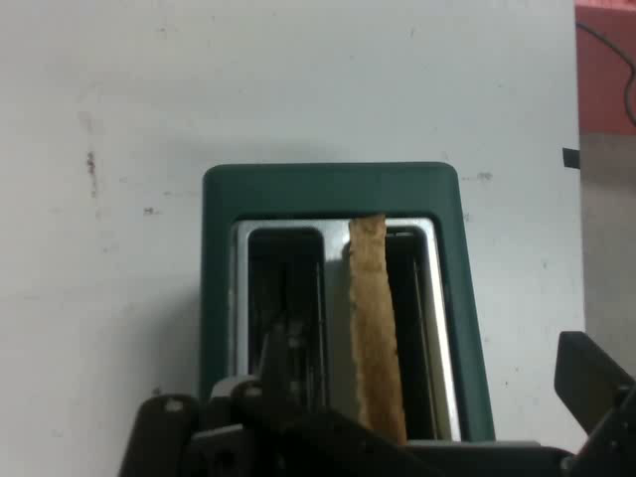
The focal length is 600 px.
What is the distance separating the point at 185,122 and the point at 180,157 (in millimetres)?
32

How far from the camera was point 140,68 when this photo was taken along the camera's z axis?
20.03 inches

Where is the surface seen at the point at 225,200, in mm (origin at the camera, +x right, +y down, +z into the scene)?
(-44, -18, 283)

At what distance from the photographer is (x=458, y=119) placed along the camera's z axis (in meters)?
0.506

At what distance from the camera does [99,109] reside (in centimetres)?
49.2

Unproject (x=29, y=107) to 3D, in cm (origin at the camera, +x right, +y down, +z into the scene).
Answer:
(-23.3, -10.5, 48.9)

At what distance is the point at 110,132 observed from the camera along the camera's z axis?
1.592 ft

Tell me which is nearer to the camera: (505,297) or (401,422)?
(401,422)

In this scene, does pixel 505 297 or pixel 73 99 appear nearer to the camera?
pixel 505 297

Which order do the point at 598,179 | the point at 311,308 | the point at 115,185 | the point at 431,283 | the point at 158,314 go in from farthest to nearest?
the point at 598,179, the point at 115,185, the point at 158,314, the point at 311,308, the point at 431,283

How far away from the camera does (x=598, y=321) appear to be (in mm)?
1110

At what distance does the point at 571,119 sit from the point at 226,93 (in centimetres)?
29.2

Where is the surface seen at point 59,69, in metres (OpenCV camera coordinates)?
(-0.215, -0.140, 0.504)

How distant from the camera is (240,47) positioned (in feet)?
1.712

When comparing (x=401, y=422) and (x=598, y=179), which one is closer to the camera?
(x=401, y=422)

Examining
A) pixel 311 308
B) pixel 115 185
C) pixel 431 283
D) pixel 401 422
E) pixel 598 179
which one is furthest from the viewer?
pixel 598 179

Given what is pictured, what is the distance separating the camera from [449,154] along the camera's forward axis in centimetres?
49.4

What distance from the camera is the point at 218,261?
0.897ft

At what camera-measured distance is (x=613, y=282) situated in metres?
1.141

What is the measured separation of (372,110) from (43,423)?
0.340 metres

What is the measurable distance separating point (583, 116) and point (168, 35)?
94.2 centimetres

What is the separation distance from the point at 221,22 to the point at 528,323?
0.358 metres

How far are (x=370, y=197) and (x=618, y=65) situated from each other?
38.45 inches
